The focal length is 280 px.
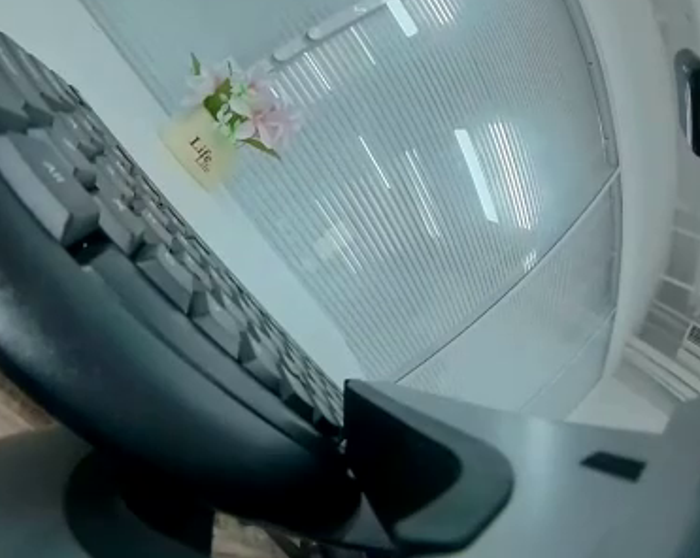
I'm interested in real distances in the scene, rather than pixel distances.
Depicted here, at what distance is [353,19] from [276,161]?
0.393 metres

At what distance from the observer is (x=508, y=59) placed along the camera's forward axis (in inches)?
28.22

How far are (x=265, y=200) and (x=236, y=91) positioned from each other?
0.368 metres

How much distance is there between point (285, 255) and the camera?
71.2 centimetres

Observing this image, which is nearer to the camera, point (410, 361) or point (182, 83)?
point (182, 83)

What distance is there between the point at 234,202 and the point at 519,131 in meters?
0.920

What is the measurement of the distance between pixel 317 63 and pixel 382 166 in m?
0.301

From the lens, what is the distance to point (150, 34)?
37.2 centimetres

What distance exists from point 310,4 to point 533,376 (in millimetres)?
1940

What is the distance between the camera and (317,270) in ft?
2.514

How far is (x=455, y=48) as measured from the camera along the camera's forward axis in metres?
0.643

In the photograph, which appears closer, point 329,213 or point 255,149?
point 255,149

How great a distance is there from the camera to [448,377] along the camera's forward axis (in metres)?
1.189

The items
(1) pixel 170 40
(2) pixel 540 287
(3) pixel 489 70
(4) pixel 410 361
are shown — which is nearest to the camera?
(1) pixel 170 40

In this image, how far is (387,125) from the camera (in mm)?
670

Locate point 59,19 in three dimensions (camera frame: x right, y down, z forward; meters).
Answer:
(-0.398, -0.373, 0.171)

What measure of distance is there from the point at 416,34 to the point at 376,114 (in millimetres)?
248

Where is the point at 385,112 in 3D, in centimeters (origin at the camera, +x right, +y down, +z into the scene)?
(10.4, -41.3, 65.3)

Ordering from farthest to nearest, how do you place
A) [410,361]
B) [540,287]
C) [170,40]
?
1. [540,287]
2. [410,361]
3. [170,40]

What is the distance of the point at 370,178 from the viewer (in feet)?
2.343

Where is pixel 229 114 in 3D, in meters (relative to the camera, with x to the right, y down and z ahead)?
(-0.133, -0.191, 0.274)

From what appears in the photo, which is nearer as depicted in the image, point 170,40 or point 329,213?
point 170,40

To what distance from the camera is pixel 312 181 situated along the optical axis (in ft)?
2.166
